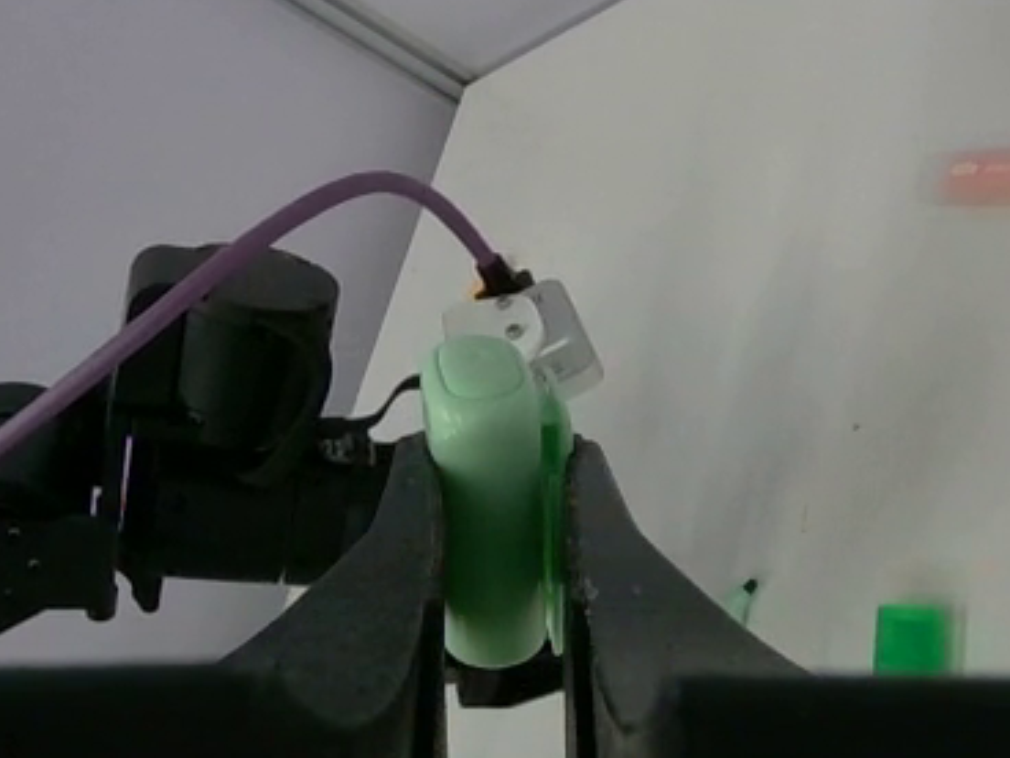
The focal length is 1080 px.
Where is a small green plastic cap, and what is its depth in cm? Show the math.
Location: (912, 630)
Endpoints: (876, 638), (956, 638)
Size in the image = 956 - 876 = 80 px
True size: about 2.7 cm
Depth = focal length * true size / size in the image = 1080 * 2.7 / 80 = 36.5 cm
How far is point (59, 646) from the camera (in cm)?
82.6
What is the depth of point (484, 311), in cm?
37.2
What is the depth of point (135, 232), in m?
0.89
